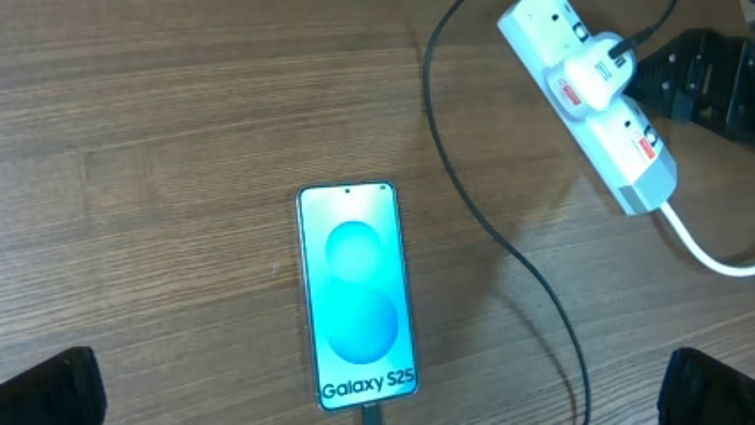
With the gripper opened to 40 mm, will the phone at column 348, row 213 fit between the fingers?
Nope

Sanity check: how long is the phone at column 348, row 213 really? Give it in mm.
Approx. 145 mm

